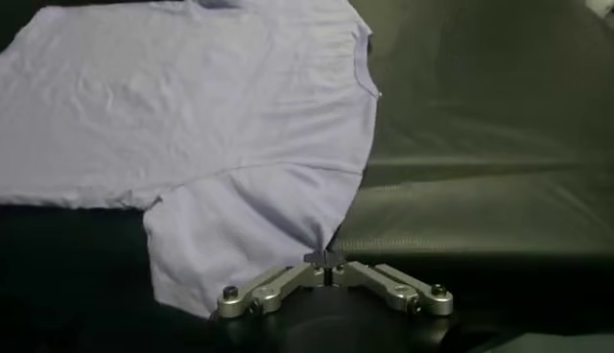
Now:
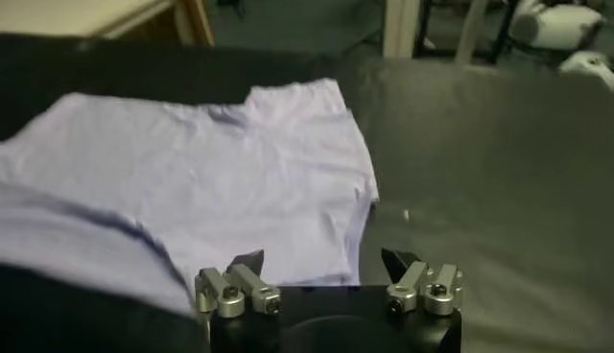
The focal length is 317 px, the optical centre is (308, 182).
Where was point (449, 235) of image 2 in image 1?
[415, 96]
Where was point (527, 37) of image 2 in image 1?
out of view
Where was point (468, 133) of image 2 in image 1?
[417, 12]
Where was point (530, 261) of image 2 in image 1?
[487, 103]
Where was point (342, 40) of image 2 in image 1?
out of view
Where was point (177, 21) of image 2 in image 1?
out of view
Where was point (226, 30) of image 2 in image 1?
out of view
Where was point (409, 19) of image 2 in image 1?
out of view
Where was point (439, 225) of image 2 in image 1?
[405, 90]
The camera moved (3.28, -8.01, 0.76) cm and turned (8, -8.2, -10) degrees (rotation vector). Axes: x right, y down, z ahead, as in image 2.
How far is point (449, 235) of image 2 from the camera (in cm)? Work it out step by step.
In image 1: (415, 96)
Lens distortion: small
Corrected for the turn = (415, 96) rotated by (-8, 8.2, 10) degrees = (475, 162)
Shift in y = 162 − 235 = -73 px
Pixels from centre = 162 − 182 = -20 px
Depth = (focal length × move down − pixels from centre × move ahead) ÷ shift = (317 × (-8.01) − (-20) × 0.76) ÷ (-73) = (-2539.17 − (-15.2)) ÷ (-73) = -2523.97 ÷ (-73) = 34.6 cm
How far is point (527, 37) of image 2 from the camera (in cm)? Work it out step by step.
In image 1: out of view, so can't triangulate
Estimated depth ≈ 231.5 cm
